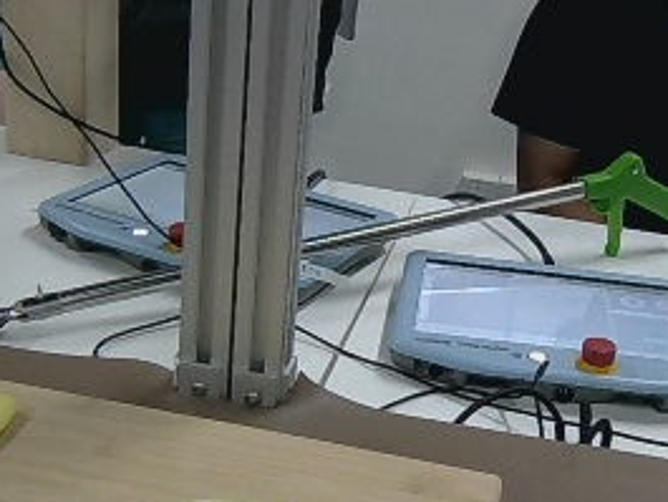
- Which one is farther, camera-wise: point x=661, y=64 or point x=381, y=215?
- point x=661, y=64
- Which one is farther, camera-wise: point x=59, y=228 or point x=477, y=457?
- point x=59, y=228
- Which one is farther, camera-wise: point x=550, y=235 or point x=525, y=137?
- point x=525, y=137
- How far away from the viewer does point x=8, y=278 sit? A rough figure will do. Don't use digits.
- one hundred nine centimetres
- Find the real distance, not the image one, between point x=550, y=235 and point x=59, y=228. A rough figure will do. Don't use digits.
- fifty-two centimetres
